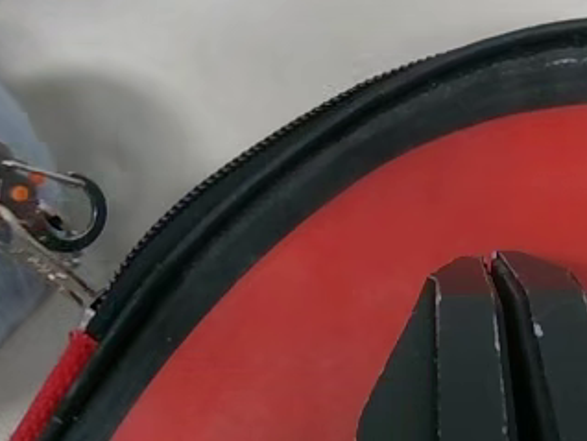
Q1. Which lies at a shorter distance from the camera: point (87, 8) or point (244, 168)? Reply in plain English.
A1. The nearer one is point (244, 168).

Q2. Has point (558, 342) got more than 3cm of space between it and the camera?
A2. Yes

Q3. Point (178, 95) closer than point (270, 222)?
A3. No

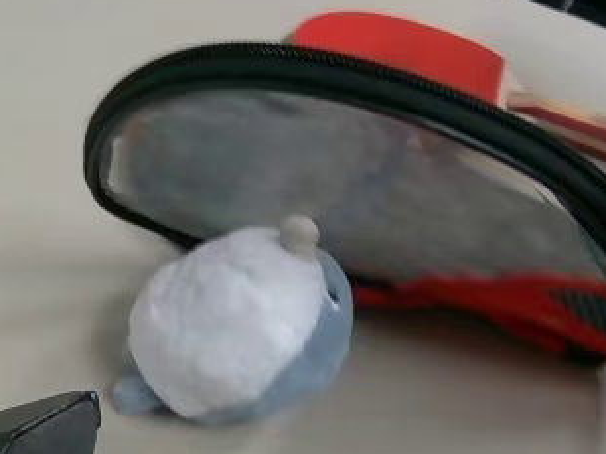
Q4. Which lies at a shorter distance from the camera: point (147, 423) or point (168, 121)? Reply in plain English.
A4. The nearer one is point (168, 121).

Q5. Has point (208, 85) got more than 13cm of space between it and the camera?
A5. Yes

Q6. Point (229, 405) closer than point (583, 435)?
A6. Yes

